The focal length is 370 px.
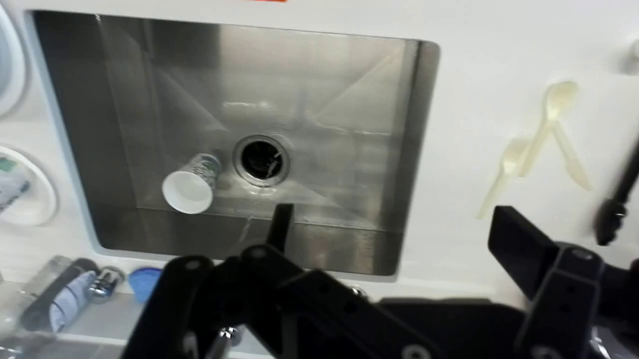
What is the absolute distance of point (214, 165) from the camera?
73.1 centimetres

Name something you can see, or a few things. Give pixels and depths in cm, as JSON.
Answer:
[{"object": "sink", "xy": [350, 164], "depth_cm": 74.5}, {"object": "white counter", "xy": [459, 99], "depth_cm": 53.0}, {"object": "white patterned paper cup", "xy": [192, 185], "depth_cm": 67.3}]

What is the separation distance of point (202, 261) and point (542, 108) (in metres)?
0.56

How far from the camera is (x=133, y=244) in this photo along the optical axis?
71.1cm

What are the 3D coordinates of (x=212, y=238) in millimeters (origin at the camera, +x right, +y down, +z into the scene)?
(-227, 119, 762)

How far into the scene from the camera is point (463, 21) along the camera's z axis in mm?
478

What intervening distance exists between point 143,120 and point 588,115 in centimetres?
76.0

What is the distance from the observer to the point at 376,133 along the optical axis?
2.334ft

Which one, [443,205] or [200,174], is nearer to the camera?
[443,205]

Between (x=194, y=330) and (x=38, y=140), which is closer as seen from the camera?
(x=194, y=330)

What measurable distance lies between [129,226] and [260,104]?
1.221ft

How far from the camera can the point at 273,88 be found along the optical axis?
2.237ft

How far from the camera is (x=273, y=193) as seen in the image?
0.79m

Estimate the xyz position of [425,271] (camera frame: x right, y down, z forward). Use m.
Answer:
(0.192, 0.170, 0.684)

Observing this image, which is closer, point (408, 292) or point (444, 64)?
point (444, 64)

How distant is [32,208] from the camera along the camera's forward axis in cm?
63.1

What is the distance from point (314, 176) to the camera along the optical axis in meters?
0.76

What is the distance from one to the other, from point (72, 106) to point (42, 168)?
112mm
